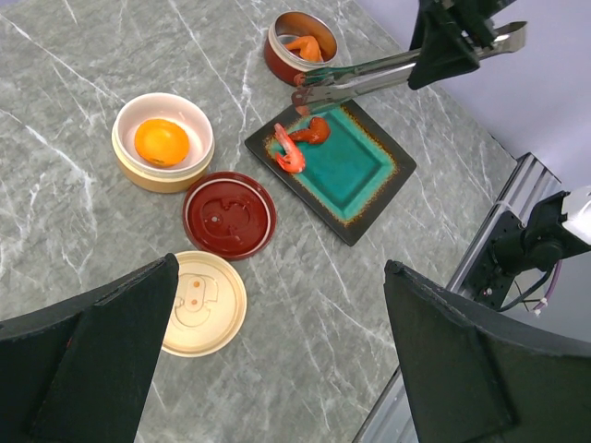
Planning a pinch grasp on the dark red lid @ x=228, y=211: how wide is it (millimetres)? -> 119 millimeters
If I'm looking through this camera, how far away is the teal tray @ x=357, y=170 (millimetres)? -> 561 millimeters
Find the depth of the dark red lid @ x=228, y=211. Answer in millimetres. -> 468 millimeters
